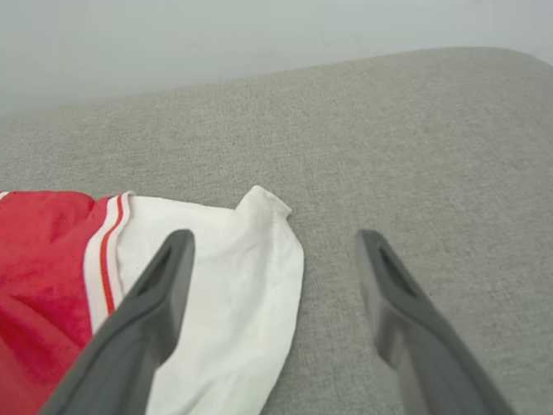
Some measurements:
Input: Distance, the surface at (37, 189) to the pale wall at (154, 8), in inches? Answer in a sentence.
Output: The real-world distance between the surface at (37, 189) and the pale wall at (154, 8) is approximately 12.2 in.
Input: whats closer to the camera the pale wall at (154, 8) or the surface at (364, 123)
Answer in a sentence.
Output: Of the surface at (364, 123) and the pale wall at (154, 8), the one nearer the lens is the surface at (364, 123).
Input: Of the surface at (347, 53) and the surface at (37, 189), which sits deeper in the scene? Answer in a sentence.
Output: In terms of distance to the camera, between the surface at (347, 53) and the surface at (37, 189) the larger belongs to the surface at (347, 53).
Input: Of the surface at (507, 139) and the surface at (347, 299), which one is farther from the camera? Answer in a sentence.
Output: In terms of distance to the camera, between the surface at (347, 299) and the surface at (507, 139) the larger belongs to the surface at (507, 139).
